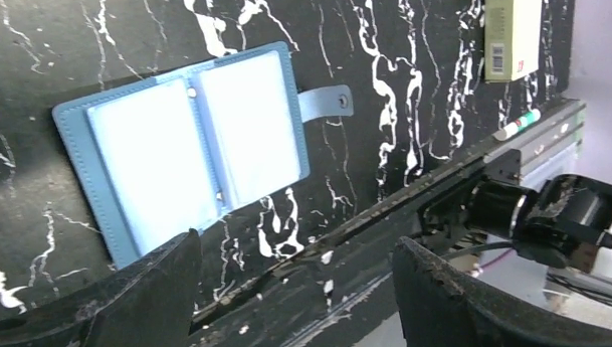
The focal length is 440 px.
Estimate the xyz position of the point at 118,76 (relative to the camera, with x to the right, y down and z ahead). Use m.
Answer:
(-0.106, -0.054, 0.244)

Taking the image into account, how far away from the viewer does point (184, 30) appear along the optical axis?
26.2cm

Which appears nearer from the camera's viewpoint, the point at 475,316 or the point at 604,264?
the point at 475,316

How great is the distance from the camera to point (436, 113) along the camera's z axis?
0.440 m

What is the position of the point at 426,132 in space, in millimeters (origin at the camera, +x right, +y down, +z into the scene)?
(120, -41, 435)

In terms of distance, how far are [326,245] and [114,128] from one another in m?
0.212

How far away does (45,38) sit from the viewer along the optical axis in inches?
8.59

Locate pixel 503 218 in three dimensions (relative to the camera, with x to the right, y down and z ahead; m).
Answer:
(0.211, 0.048, 0.463)

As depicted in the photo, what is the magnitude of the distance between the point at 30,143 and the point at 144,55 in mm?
77

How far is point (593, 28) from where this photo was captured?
1.970 ft

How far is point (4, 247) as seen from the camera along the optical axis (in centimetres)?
22.5

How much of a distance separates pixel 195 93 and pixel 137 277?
0.607ft

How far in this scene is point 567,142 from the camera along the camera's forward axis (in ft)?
2.141

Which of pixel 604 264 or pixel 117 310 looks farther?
pixel 604 264

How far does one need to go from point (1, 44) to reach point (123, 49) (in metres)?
0.057

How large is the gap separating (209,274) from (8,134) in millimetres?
155

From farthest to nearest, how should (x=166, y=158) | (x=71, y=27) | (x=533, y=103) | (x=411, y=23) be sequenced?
(x=533, y=103)
(x=411, y=23)
(x=166, y=158)
(x=71, y=27)

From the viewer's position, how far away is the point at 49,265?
0.792ft

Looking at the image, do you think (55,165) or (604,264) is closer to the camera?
(55,165)

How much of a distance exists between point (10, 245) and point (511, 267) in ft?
2.033

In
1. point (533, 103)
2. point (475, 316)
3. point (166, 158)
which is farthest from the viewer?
point (533, 103)

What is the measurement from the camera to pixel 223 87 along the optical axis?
0.273 m

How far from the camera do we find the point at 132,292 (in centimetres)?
9.0
